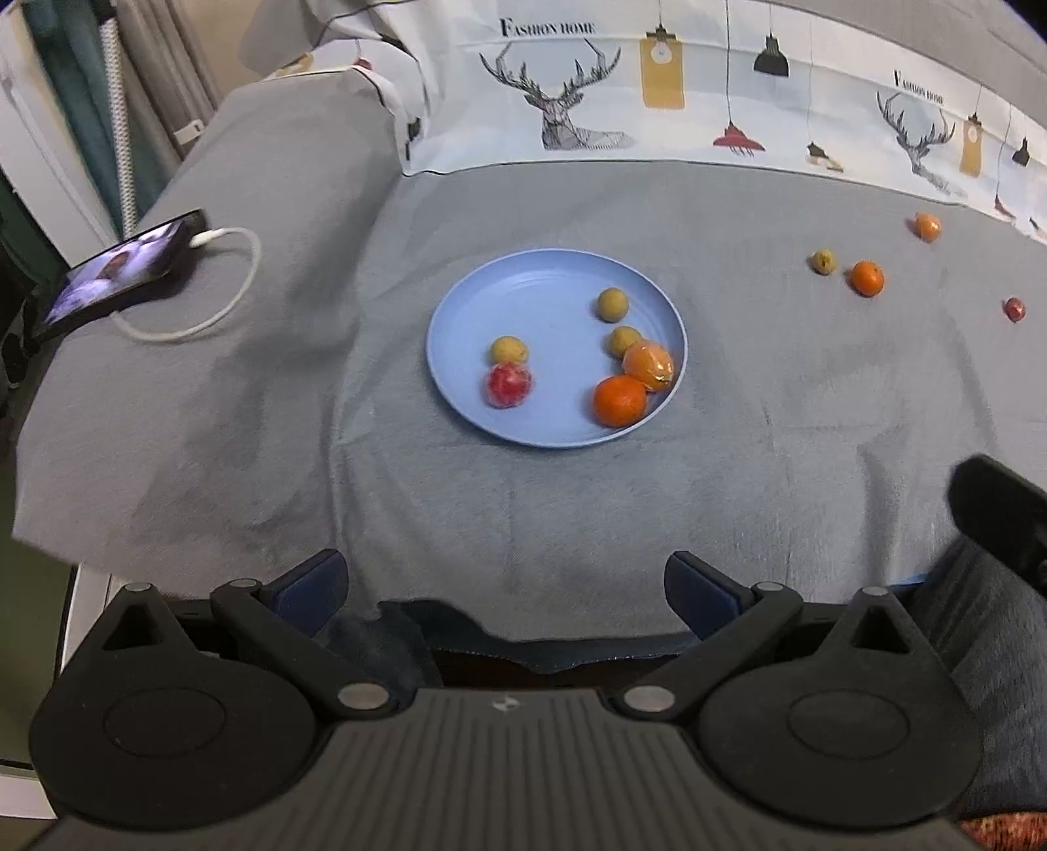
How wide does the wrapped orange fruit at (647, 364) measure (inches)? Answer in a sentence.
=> In reality, the wrapped orange fruit at (647, 364) is 1.5 inches wide.
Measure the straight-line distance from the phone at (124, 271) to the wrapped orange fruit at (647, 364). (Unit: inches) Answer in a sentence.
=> The Euclidean distance from the phone to the wrapped orange fruit at (647, 364) measures 14.6 inches.
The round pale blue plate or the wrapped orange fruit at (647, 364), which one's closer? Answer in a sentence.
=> Between the round pale blue plate and the wrapped orange fruit at (647, 364), the nearer to the camera turns out to be the wrapped orange fruit.
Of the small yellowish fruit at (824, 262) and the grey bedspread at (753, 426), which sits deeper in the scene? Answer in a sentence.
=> Between the small yellowish fruit at (824, 262) and the grey bedspread, the more distant from the lens is the small yellowish fruit.
